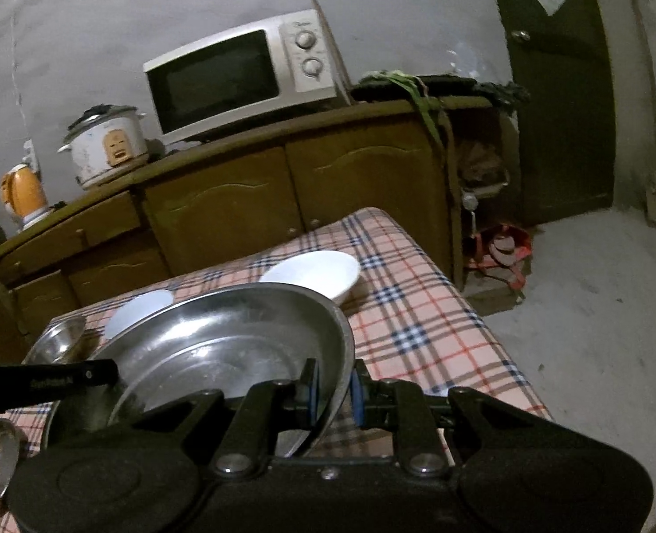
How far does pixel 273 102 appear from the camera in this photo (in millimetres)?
728

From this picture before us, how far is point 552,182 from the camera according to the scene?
4.234 feet

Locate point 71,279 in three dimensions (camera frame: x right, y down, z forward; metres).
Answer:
(-0.789, 0.020, 0.804)

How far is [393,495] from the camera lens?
4.6cm

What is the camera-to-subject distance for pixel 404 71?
41.11 inches

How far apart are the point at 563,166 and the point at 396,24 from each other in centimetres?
99.6

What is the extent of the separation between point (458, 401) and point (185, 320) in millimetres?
203

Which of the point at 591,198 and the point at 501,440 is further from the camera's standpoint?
the point at 591,198

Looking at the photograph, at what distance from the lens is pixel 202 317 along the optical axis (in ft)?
0.746

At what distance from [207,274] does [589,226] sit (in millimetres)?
1746

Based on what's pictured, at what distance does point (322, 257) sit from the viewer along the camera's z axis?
51.9 centimetres

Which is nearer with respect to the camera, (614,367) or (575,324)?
(614,367)

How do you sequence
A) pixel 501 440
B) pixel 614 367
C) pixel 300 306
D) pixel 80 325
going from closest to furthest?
pixel 501 440
pixel 300 306
pixel 80 325
pixel 614 367

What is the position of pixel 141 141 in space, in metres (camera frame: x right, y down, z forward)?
(-0.602, -0.416, 0.907)

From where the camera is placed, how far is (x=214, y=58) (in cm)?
66.1

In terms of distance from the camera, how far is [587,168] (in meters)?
1.258

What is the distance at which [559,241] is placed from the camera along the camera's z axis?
127.7cm

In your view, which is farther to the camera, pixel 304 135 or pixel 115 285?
pixel 115 285

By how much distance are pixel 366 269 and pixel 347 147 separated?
33.4 centimetres

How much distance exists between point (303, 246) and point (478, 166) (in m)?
0.601

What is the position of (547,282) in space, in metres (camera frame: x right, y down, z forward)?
(0.847, 0.044, 1.089)

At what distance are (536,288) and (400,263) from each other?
870 millimetres

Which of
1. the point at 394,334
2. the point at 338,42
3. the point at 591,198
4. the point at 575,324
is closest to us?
the point at 394,334
